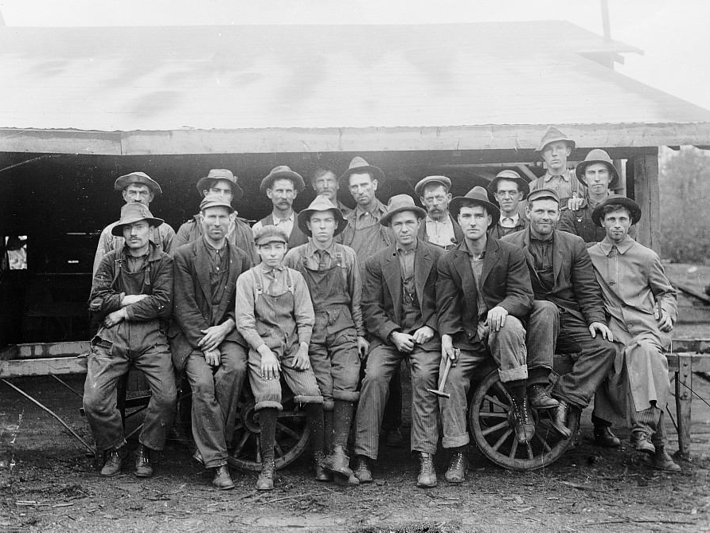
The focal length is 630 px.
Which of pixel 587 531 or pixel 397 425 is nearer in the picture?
pixel 587 531

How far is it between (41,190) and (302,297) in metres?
5.32

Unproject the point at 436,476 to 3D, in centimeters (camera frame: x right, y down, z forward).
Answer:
(55, 141, 421)

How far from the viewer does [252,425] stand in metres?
4.34

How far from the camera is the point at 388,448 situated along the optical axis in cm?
490

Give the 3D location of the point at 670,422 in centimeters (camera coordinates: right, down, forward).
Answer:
(292, 144, 575)

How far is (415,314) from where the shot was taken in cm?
446

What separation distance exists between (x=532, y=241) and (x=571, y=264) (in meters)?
0.32

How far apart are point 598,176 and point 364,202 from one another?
6.16 feet

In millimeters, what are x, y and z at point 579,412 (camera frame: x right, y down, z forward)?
(1582, 1025, 4379)

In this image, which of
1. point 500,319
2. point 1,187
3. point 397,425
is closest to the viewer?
point 500,319

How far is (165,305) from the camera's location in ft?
14.1

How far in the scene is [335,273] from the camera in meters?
4.53

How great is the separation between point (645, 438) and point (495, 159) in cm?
334

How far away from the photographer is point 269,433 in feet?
13.6

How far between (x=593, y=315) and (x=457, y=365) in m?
1.07

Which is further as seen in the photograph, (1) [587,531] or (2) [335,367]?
(2) [335,367]

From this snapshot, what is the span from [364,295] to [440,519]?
1.66m

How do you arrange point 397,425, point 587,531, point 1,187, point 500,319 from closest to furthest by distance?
point 587,531 < point 500,319 < point 397,425 < point 1,187

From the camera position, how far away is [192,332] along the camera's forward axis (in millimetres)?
4279

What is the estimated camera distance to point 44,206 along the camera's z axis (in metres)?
8.50

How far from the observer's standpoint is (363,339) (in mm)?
4543

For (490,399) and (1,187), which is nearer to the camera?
(490,399)
